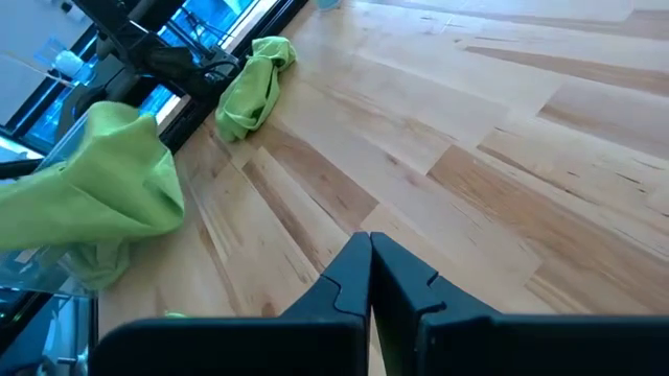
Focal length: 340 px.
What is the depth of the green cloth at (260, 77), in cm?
53.0
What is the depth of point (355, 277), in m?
0.073
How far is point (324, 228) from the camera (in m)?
0.342
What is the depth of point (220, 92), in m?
0.637
